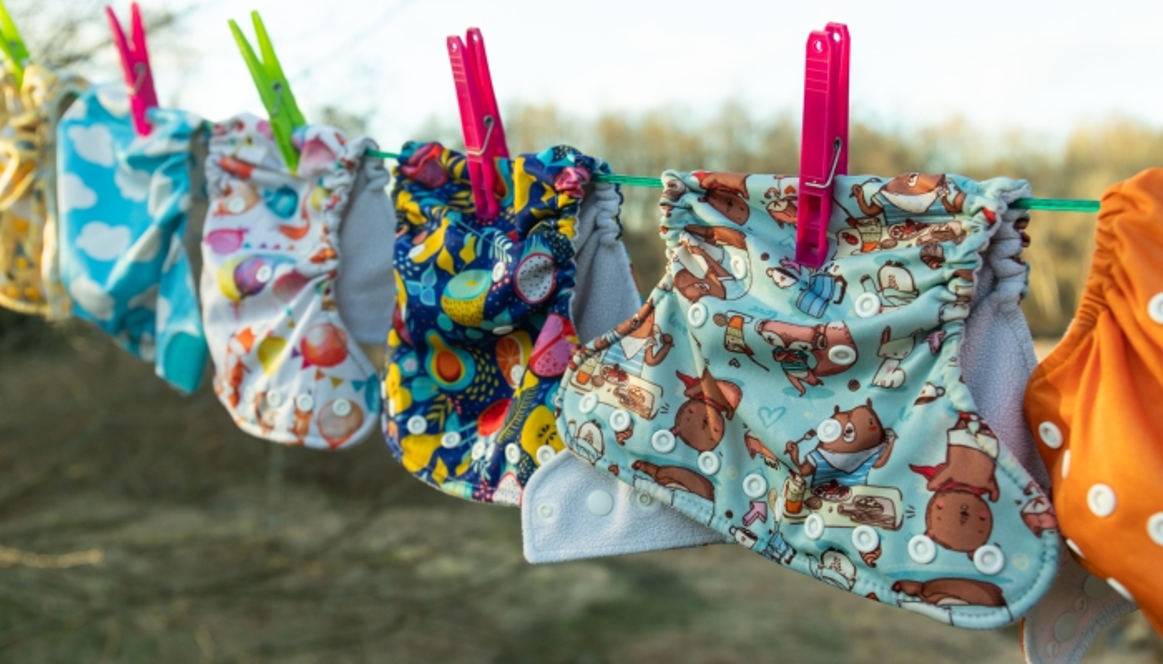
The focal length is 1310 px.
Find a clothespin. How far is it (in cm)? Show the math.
Pixel: (821, 138)
Opposite edges: (809, 266), (833, 24)
Span in the image = sqrt((833 - 809)**2 + (266 - 24)**2) = 243 px
Real span ~ 8.0 cm
Distance = focal length * real span / span in the image = 1310 * 8.0 / 243 = 43.1 cm
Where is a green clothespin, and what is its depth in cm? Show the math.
Pixel: (273, 90)
Opposite edges: (236, 24), (296, 166)
Span in the image = sqrt((296 - 236)**2 + (166 - 24)**2) = 154 px
Real span ~ 7.2 cm
Distance = focal length * real span / span in the image = 1310 * 7.2 / 154 = 61.2 cm
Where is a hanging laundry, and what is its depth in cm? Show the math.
Pixel: (833, 395)
Opposite edges: (663, 236), (1042, 590)
Span in the image = sqrt((1042 - 663)**2 + (590 - 236)**2) = 519 px
Real span ~ 17.4 cm
Distance = focal length * real span / span in the image = 1310 * 17.4 / 519 = 43.9 cm
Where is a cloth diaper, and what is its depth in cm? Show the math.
Pixel: (662, 527)
Opposite edges: (522, 532), (1020, 317)
Span in the image = sqrt((1020 - 522)**2 + (532 - 317)**2) = 542 px
Real span ~ 20.0 cm
Distance = focal length * real span / span in the image = 1310 * 20.0 / 542 = 48.3 cm
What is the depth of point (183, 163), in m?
0.67
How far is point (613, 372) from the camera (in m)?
0.49
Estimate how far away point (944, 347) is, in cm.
42.2
